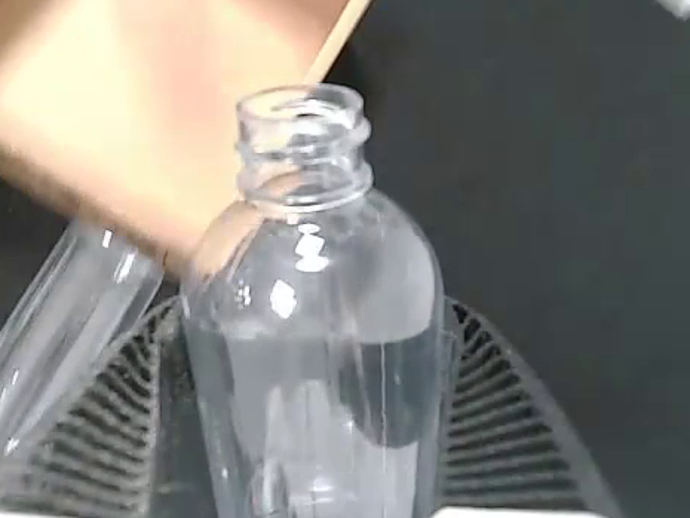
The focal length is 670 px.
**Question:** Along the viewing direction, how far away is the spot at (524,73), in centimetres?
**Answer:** The depth is 39.6 centimetres.

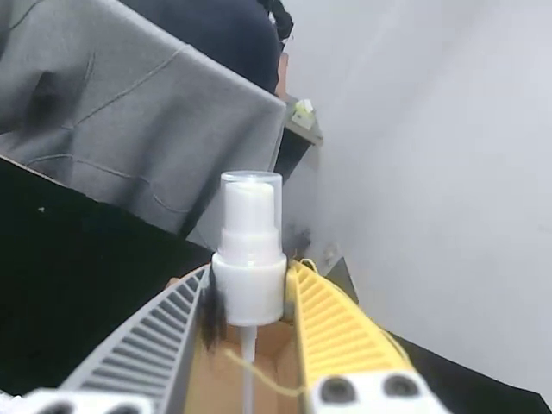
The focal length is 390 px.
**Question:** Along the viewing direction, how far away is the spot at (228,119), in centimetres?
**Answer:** The depth is 62.3 centimetres.

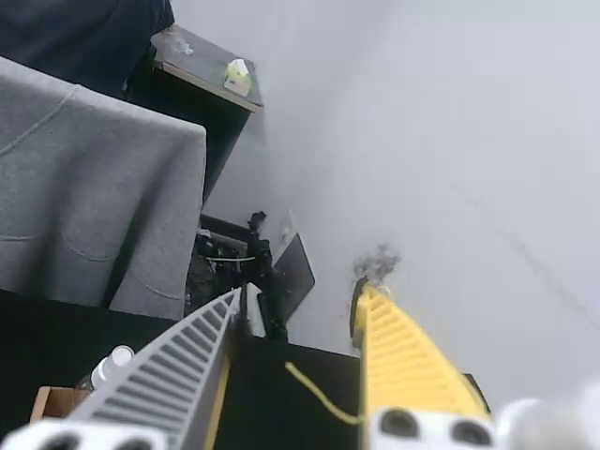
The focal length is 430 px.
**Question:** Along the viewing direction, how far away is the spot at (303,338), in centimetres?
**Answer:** The depth is 140.3 centimetres.

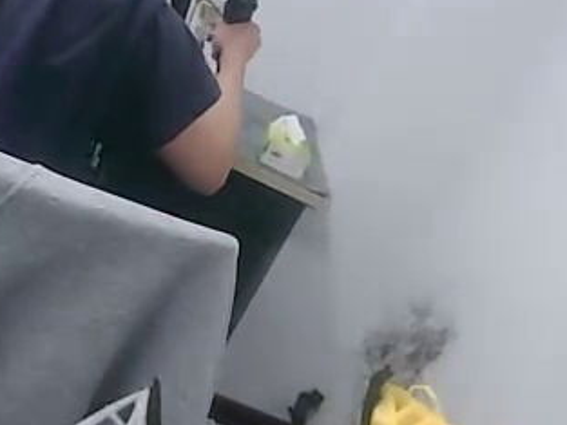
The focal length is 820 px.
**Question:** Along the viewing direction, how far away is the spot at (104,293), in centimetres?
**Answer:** The depth is 68.0 centimetres.

